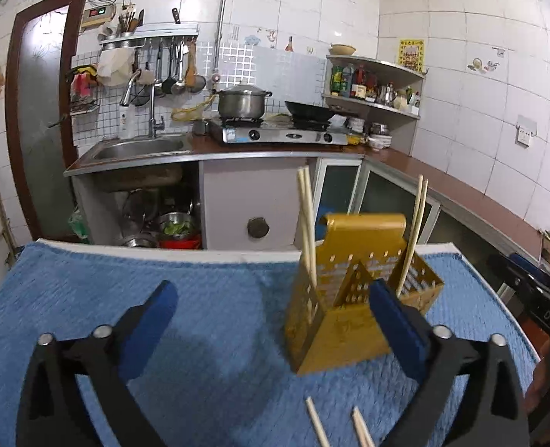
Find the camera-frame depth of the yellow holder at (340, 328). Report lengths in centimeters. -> 18.7 cm
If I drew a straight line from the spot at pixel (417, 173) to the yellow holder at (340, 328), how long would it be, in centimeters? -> 118.9 cm
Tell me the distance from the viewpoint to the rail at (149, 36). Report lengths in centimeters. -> 85.1 cm
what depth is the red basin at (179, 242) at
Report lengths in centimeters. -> 112.3 cm
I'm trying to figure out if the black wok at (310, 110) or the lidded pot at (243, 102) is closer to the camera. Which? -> the lidded pot
